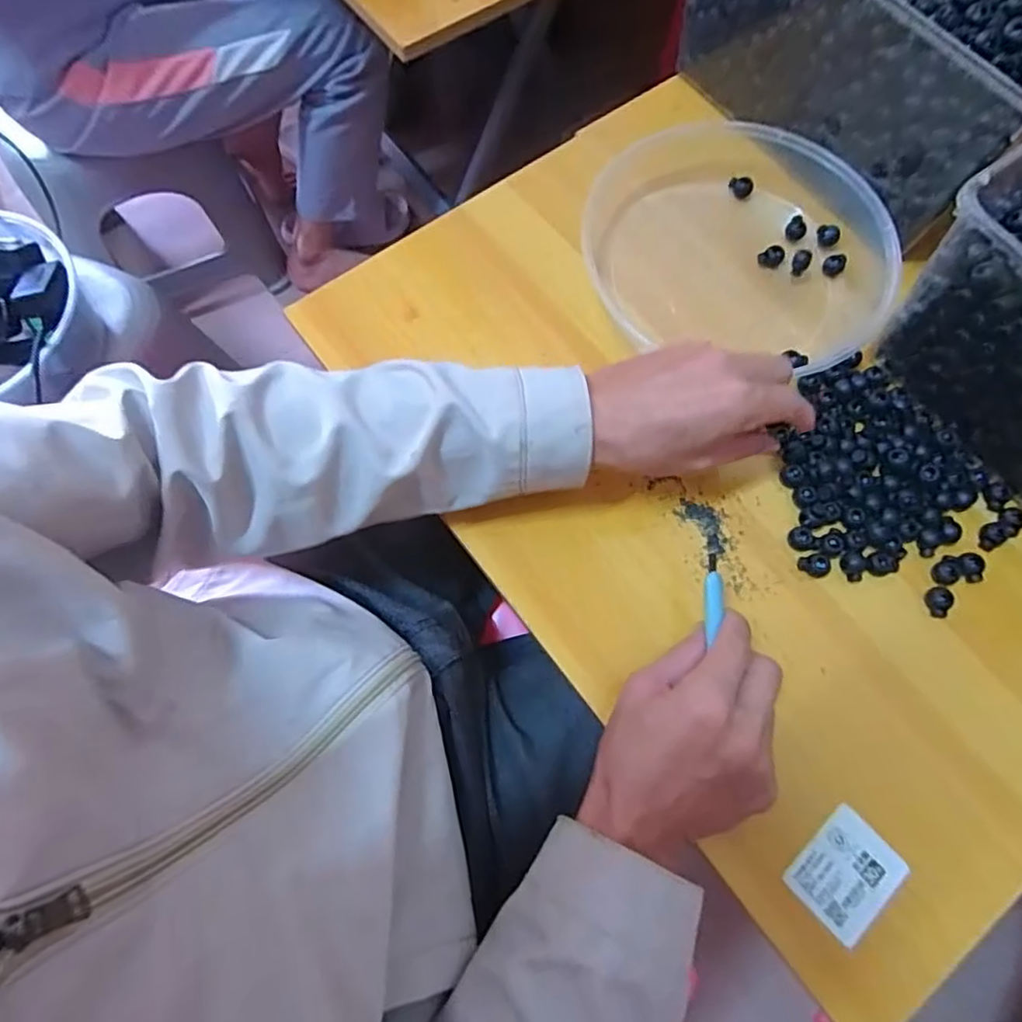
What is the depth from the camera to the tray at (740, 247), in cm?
47.7
